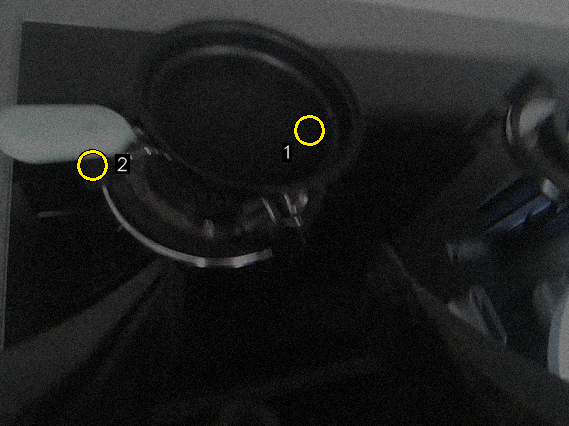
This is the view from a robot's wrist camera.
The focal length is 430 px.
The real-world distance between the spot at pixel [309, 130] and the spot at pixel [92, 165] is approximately 159 millimeters.
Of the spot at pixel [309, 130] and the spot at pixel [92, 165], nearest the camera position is the spot at pixel [92, 165].
